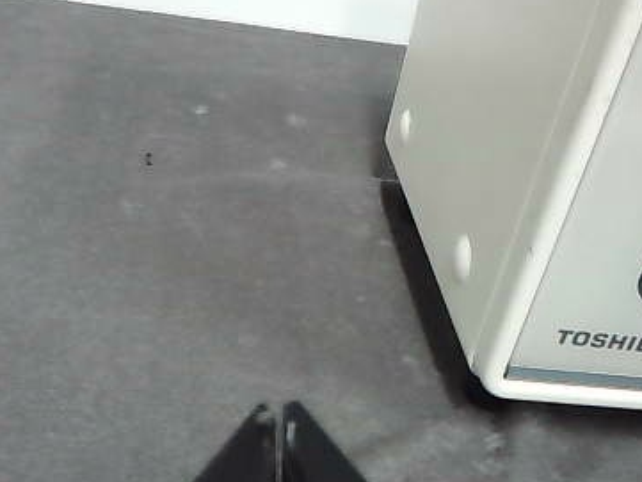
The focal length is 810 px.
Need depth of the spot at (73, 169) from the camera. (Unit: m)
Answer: 0.430
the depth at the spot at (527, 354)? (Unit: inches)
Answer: 11.4
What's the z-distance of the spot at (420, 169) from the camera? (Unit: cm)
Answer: 39.3
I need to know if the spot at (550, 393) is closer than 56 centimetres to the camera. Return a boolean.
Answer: true
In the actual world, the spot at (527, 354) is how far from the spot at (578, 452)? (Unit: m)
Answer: 0.056
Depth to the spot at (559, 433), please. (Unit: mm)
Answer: 323
